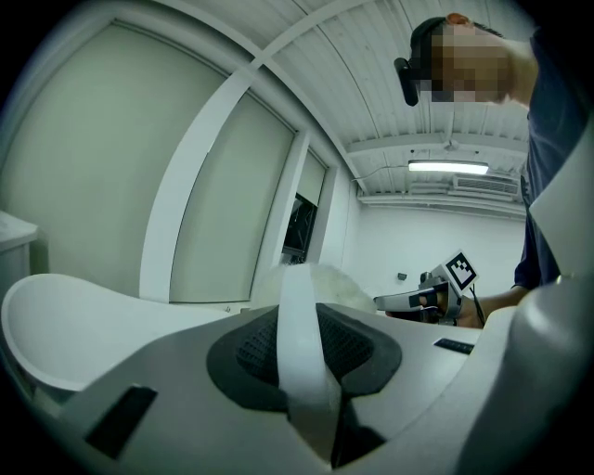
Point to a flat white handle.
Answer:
(300, 343)

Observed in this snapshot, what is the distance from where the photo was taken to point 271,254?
131.5cm

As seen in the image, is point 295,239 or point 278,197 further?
point 295,239

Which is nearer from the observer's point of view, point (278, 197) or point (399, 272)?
point (278, 197)

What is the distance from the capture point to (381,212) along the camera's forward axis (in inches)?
110.92

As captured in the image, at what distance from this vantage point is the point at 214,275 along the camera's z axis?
1078 mm

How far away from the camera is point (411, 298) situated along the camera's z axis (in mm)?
185

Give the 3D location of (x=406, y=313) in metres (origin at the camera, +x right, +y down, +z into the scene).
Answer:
(0.190, 0.135, 0.196)

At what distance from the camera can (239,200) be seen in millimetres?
1177

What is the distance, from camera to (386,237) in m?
2.669

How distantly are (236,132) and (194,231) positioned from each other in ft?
3.049

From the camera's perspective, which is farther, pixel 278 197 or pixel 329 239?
pixel 329 239

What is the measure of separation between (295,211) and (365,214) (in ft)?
5.888

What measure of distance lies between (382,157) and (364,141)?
46.6 cm

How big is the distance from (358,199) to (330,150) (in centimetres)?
141.8

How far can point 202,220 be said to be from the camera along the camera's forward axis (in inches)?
37.82

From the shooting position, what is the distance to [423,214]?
90.87 inches

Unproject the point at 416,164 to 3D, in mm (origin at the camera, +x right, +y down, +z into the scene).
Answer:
(1544, -960, 1408)
